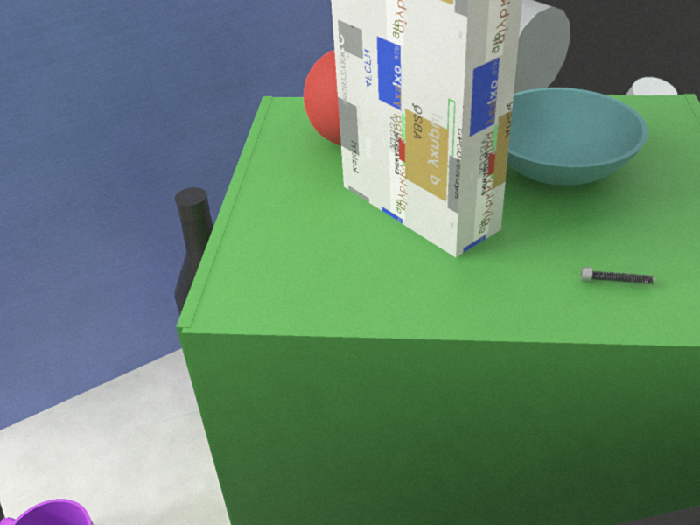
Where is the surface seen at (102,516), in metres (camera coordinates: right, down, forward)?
(-0.258, 0.266, 0.789)

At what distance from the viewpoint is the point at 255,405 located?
0.41 m

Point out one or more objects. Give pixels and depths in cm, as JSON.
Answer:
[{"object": "bowl", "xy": [571, 135], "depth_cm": 48.8}, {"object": "bolt", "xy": [614, 276], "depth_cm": 38.2}]

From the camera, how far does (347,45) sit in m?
0.40

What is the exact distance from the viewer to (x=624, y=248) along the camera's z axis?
40.7 cm

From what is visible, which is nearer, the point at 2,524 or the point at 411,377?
the point at 411,377

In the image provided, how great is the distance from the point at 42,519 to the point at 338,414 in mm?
427

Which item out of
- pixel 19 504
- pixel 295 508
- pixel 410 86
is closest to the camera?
pixel 410 86

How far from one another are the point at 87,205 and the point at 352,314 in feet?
1.66

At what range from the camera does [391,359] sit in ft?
1.22

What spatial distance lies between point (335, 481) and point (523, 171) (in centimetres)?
21.3

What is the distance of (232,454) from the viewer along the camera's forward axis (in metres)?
0.44

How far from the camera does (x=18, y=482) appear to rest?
0.83 m

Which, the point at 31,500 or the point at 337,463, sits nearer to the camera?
the point at 337,463

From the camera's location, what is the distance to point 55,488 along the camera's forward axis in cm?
81.8

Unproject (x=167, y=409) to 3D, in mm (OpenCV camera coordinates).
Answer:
(-217, 174, 896)

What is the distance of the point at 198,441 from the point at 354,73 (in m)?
0.57

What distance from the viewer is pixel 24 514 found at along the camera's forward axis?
67.4cm
